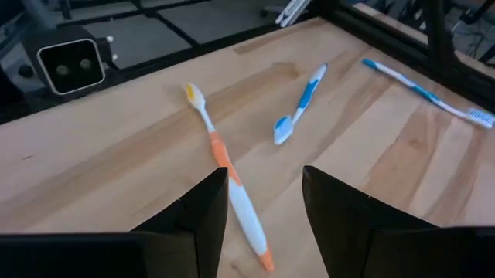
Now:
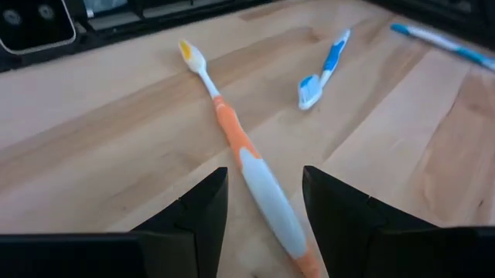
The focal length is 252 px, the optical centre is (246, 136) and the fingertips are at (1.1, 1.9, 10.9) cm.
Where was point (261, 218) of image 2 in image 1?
[239, 229]
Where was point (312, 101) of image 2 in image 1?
[284, 138]
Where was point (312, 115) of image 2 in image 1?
[284, 148]
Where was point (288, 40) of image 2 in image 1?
[273, 76]
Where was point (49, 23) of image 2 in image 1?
[86, 71]
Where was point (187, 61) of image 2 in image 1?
[190, 100]
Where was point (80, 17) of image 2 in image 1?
[107, 60]
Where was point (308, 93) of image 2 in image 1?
[281, 132]
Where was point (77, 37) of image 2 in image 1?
[105, 78]
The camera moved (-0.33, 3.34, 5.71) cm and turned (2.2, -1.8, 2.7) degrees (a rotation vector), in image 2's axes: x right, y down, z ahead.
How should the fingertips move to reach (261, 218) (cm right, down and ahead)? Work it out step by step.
In image 1: (239, 229)
Lens distortion: small
Corrected for the turn = (239, 229) rotated by (-2.2, 1.8, -2.7) degrees = (252, 240)
Parallax in y = 240 - 218 = 22 px
Pixels from centre = 240 - 136 = 104 px
Depth = (focal length * move down - pixels from centre * move ahead) / parallax = (252 * 3.34 - 104 * 5.71) / 22 = (841.68 - 593.84) / 22 = 247.84 / 22 = 11.3 cm
Right of the camera = (x - centre x) * depth / focal length = (261 - 246) * 11.3 / 252 = 0.7 cm
Down from the camera = (y - centre y) * depth / focal length = (218 - 136) * 11.3 / 252 = 3.7 cm
From the fingertips = (right, down, depth) - fingertips = (0.7, 3.7, 11.3) - (1.1, 1.9, 10.9) = (-0.4, 1.8, 0.4) cm
Is that point where the fingertips would close? no
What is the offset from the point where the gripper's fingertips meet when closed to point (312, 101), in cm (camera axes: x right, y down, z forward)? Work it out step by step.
In image 1: (284, 138)
Lens distortion: small
Corrected for the turn = (284, 138) rotated by (-2.2, 1.8, -2.7) degrees = (292, 146)
Parallax in y = 146 - 101 = 45 px
Pixels from centre = 146 - 136 = 10 px
Depth = (focal length * move down - pixels from centre * move ahead) / parallax = (252 * 3.34 - 10 * 5.71) / 45 = (841.68 - 57.1) / 45 = 784.58 / 45 = 17.4 cm
Right of the camera = (x - centre x) * depth / focal length = (312 - 246) * 17.4 / 252 = 4.6 cm
Down from the camera = (y - centre y) * depth / focal length = (101 - 136) * 17.4 / 252 = -2.4 cm
From the fingertips = (right, down, depth) - fingertips = (4.6, -2.4, 17.4) - (1.1, 1.9, 10.9) = (3.5, -4.3, 6.5) cm
Is that point where the fingertips would close? no
